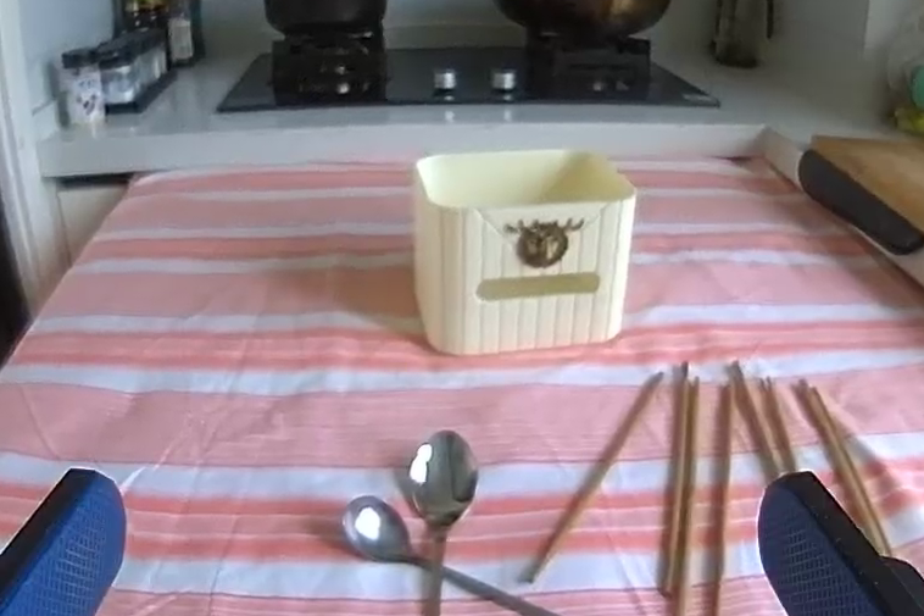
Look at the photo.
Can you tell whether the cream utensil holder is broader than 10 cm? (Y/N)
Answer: Y
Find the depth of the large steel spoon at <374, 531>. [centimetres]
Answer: 39.8 cm
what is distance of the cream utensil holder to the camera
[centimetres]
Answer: 54.8 cm
